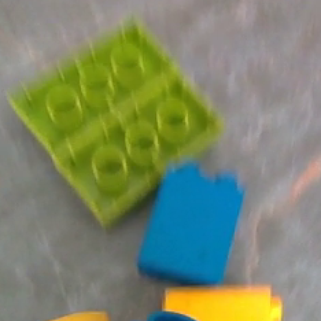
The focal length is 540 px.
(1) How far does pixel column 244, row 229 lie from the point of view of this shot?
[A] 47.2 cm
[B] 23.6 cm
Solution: B
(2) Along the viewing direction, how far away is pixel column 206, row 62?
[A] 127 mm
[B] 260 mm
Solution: B
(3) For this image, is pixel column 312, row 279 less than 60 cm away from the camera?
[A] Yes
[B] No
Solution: A
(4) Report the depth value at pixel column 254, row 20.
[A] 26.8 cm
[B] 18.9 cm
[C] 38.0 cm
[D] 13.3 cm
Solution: A
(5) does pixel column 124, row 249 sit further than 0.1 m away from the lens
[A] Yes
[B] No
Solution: A
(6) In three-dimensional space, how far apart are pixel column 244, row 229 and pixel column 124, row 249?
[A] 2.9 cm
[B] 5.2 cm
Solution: B
